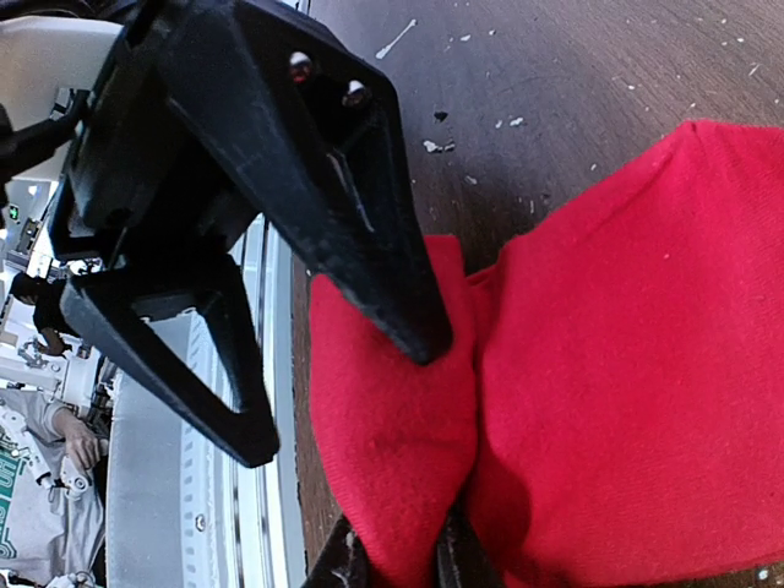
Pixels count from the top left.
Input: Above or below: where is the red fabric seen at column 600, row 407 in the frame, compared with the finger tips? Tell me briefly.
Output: In the frame, the red fabric seen at column 600, row 407 is above the finger tips.
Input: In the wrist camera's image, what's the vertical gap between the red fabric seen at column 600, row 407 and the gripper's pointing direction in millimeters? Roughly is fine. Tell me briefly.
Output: 40 mm up.
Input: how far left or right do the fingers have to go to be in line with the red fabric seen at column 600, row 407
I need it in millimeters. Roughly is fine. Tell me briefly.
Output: Just about 36 mm to the right.
